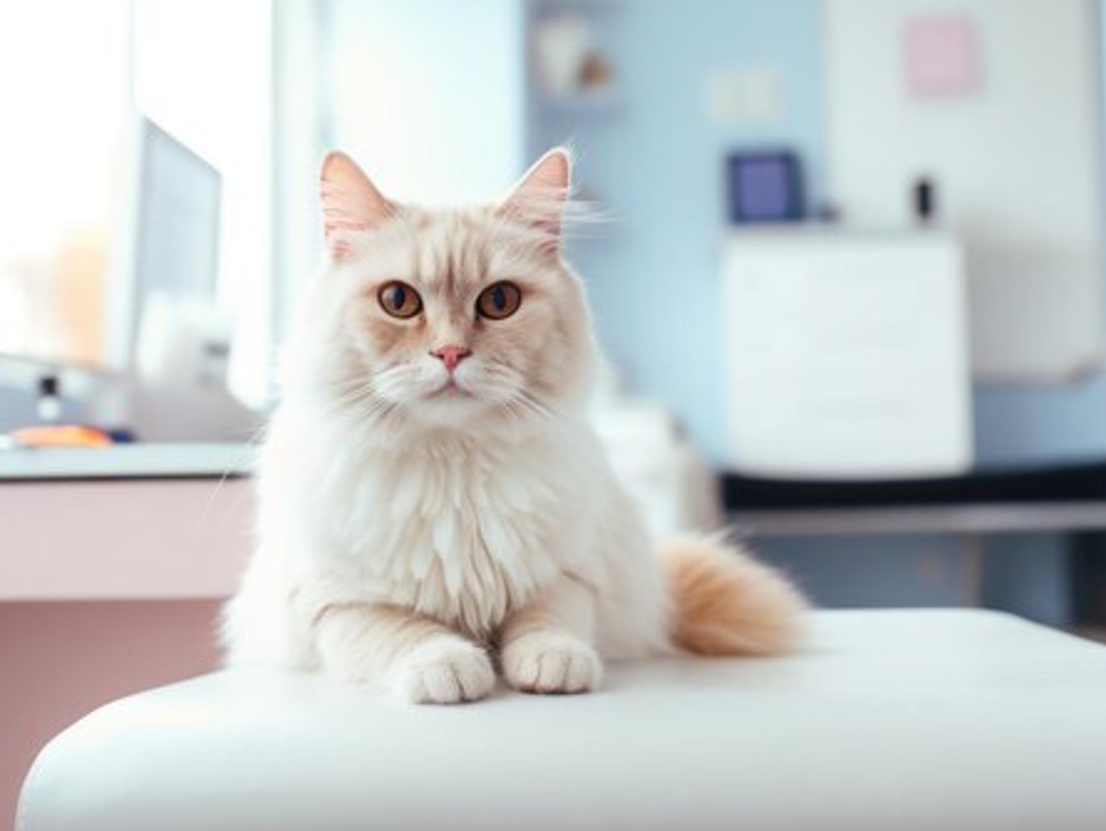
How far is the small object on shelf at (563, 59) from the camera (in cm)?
550.8
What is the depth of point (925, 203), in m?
5.348
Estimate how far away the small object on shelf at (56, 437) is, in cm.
153.4
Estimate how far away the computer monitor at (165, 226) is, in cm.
192.7
